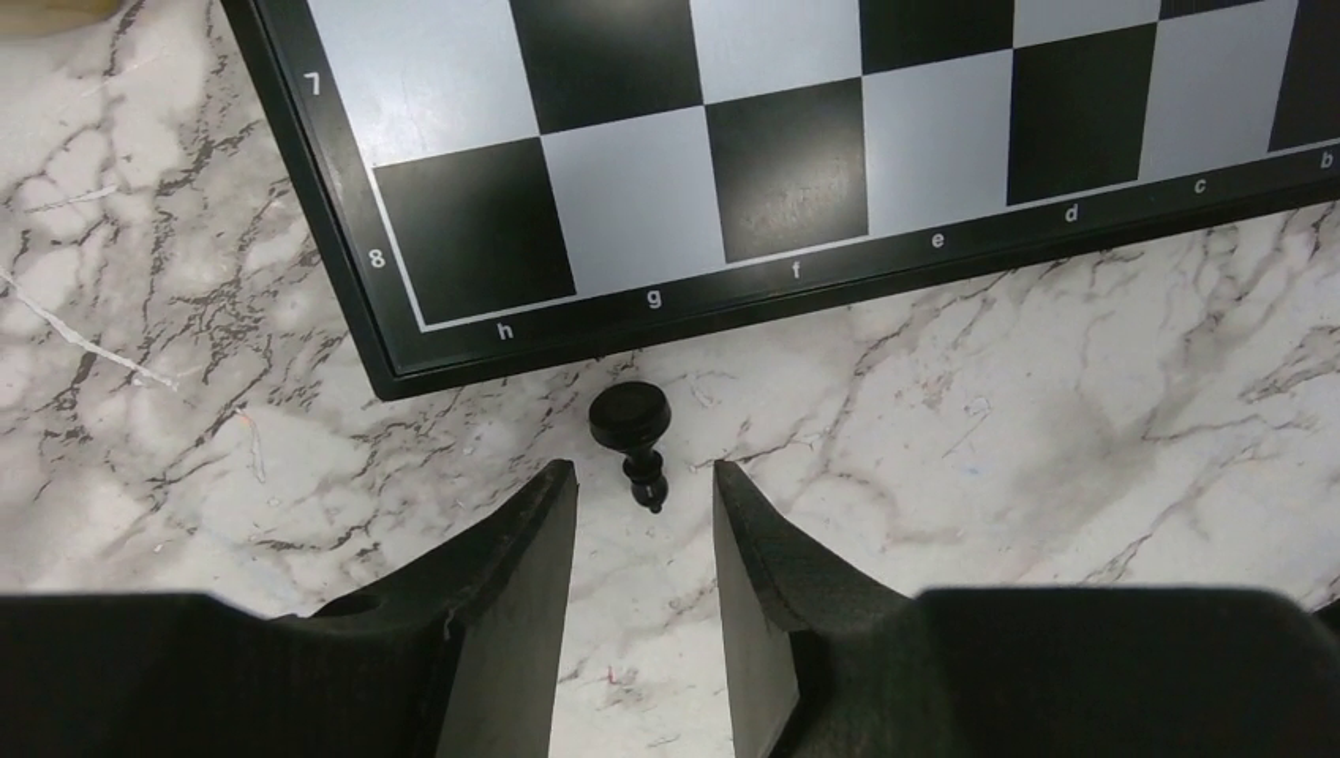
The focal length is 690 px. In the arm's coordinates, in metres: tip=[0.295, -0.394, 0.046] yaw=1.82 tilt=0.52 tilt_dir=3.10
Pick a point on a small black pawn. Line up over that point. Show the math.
Small black pawn: pixel (629, 409)
Going straight down, the gripper lands at: (635, 447)
Gap right in the picture ~ 0.000 m
Gap up in the picture ~ 0.007 m
Picture right, in the arm's axes = (cos(yaw), sin(yaw)) = (cos(1.82), sin(1.82)) = (-0.247, 0.969)
Picture up, in the arm's axes = (-sin(yaw), cos(yaw)) = (-0.969, -0.247)
Move = gap right * picture right + gap up * picture up = 0.000 * (-0.247, 0.969) + 0.007 * (-0.969, -0.247) = (-0.007, -0.002) m
Target = tip + move = (0.295, -0.394) + (-0.007, -0.002) = (0.288, -0.396) m
Length of the move = sqrt((-0.007)**2 + (-0.002)**2) = 0.007 m
Lined up before the move (within 0.02 m)? 0.007 < 0.02, so yes
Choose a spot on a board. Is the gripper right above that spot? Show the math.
Board: pixel (607, 174)
Going straight down, the gripper lands at: (635, 447)
Gap right in the picture ~ -0.004 m
Gap up in the picture ~ 0.062 m
Picture right, in the arm's axes = (cos(yaw), sin(yaw)) = (cos(1.82), sin(1.82)) = (-0.247, 0.969)
Picture up, in the arm's axes = (-sin(yaw), cos(yaw)) = (-0.969, -0.247)
Move = gap right * picture right + gap up * picture up = -0.004 * (-0.247, 0.969) + 0.062 * (-0.969, -0.247) = (-0.059, -0.019) m
Target = tip + move = (0.295, -0.394) + (-0.059, -0.019) = (0.236, -0.413) m
Length of the move = sqrt((-0.059)**2 + (-0.019)**2) = 0.062 m
Lined up (within 0.02 m)? 0.062 >= 0.02, so no
